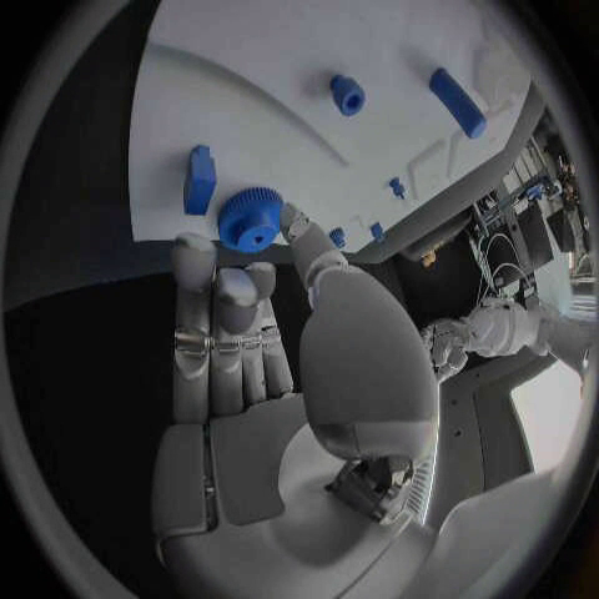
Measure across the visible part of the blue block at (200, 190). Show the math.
Physical size ≈ 3.3 cm
Edges: (200, 145), (200, 215)
Size in pixels = 215 - 145 = 70 px
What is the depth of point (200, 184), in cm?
6.6
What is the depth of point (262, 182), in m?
0.114
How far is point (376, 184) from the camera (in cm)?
16.0
